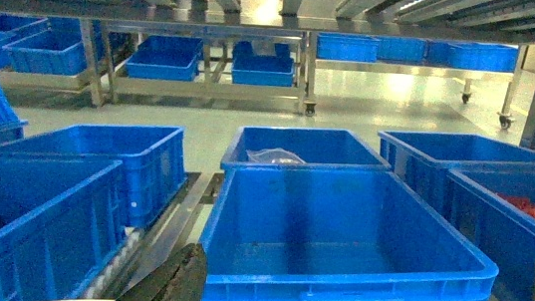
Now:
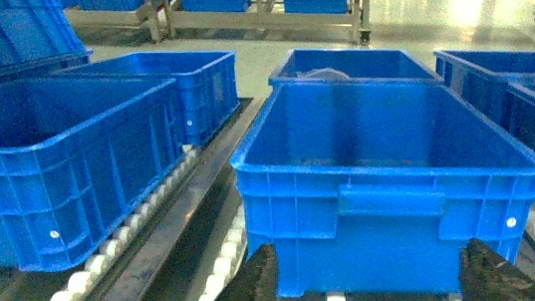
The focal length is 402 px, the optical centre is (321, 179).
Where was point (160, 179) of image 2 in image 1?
[99, 270]
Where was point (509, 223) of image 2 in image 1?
out of view
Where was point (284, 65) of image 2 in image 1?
[235, 145]
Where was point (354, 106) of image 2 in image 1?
[305, 190]
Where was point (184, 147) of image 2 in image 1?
[127, 229]
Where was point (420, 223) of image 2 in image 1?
out of view
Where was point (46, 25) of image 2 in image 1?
out of view
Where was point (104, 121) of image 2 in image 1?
[41, 215]
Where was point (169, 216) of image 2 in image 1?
out of view
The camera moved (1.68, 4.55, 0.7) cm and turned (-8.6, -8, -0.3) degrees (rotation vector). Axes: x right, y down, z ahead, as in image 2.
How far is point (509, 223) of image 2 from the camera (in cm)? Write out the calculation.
Match in image 1: out of view, so can't triangulate
Depth ≈ 41.4 cm
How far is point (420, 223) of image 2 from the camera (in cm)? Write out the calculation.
Match in image 1: out of view, so can't triangulate
Depth ≈ 41.1 cm
